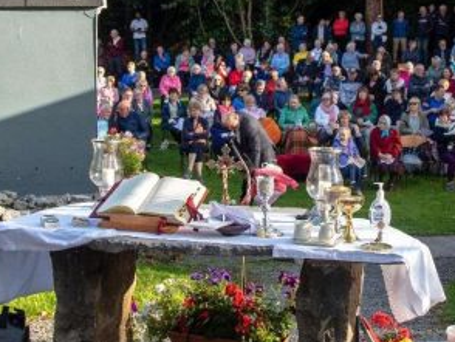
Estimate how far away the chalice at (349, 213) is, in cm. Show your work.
Edge pixels: (352, 192), (343, 242)
Actual size ≈ 26.2 cm
Size in the image = √((352 - 343)² + (242 - 192)²) = 51 px
Focal length ≈ 930 px
Depth = focal length × actual size / size in the image = 930 × 26.2 / 51 = 477.8 cm
